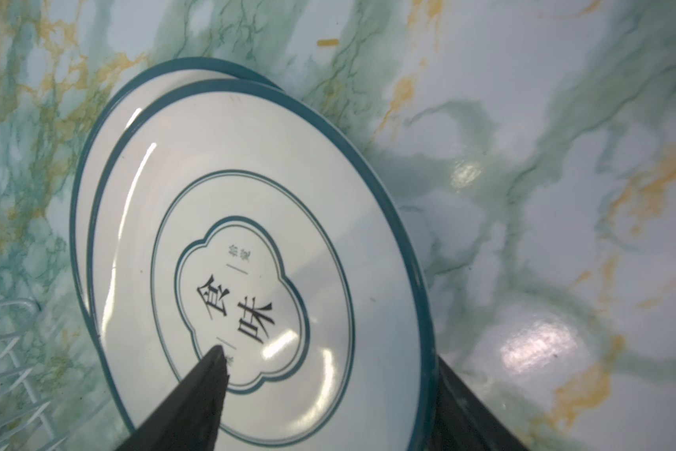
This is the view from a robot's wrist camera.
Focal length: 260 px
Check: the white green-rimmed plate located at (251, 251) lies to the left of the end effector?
Yes
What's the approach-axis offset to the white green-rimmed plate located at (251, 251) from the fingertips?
Around 3.8 cm to go.
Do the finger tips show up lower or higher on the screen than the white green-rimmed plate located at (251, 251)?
The finger tips are lower in the picture.
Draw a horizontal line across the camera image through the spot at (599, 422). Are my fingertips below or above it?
In the camera image, the fingertips are above the spot at (599, 422).
